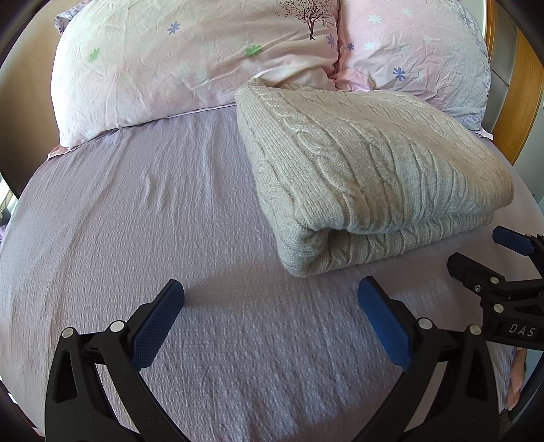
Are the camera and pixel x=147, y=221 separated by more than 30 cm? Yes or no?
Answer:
No.
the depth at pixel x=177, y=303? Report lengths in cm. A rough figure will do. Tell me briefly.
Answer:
It's 10 cm away.
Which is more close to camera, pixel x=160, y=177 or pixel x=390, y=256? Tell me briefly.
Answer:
That's pixel x=390, y=256.
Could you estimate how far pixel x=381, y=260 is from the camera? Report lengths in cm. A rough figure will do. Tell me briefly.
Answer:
It's about 12 cm away.
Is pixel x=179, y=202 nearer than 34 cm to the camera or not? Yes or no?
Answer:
Yes.
